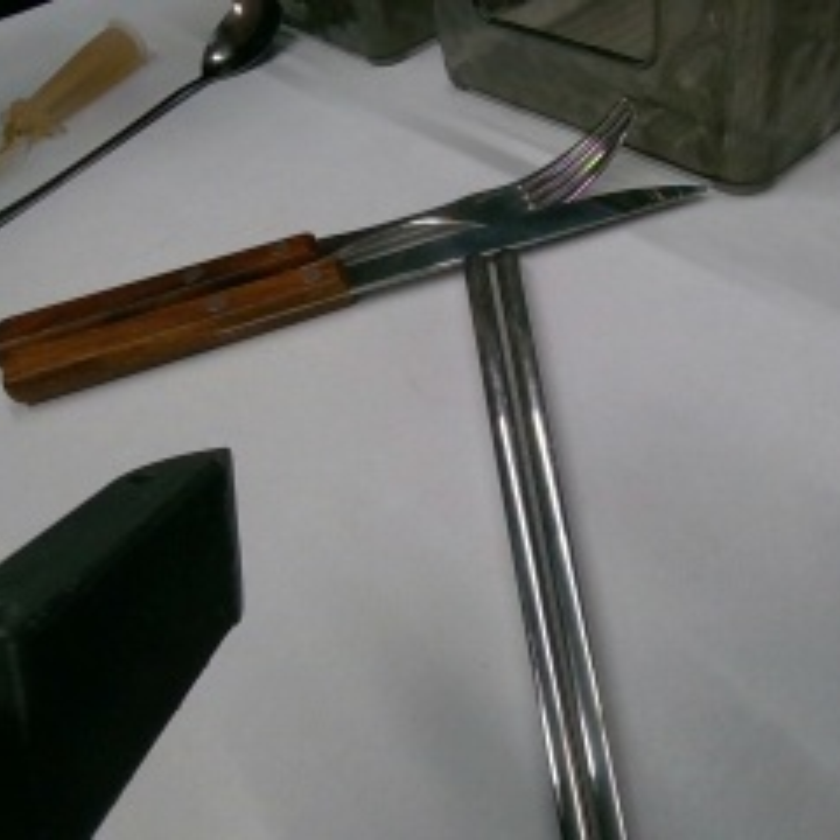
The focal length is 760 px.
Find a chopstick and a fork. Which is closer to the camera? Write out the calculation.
Chopstick: pixel (568, 698), depth ≈ 13.2 cm
Fork: pixel (558, 183), depth ≈ 23.5 cm
Comparison: 13.2 < 23.5
Closer to the camera: chopstick
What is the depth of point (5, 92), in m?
0.384
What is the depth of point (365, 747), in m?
0.132
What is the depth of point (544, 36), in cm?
24.7
